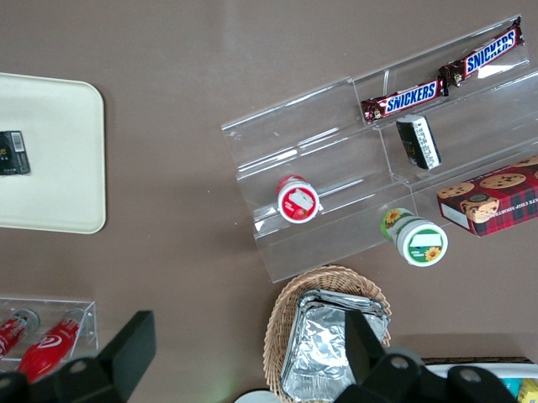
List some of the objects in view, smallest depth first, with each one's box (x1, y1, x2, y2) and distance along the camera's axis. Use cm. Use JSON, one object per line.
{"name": "green and white jar", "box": [381, 208, 448, 267], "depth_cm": 37.0}
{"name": "red and white jar", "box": [277, 175, 319, 223], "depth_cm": 40.8}
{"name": "small black box", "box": [396, 115, 441, 170], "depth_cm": 43.7}
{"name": "chocolate bar", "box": [361, 76, 448, 124], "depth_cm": 49.8}
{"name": "silver foil package", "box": [281, 290, 389, 402], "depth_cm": 56.3}
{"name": "clear plastic tray", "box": [222, 18, 538, 281], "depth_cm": 57.6}
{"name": "wicker basket", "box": [263, 265, 391, 403], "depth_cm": 60.7}

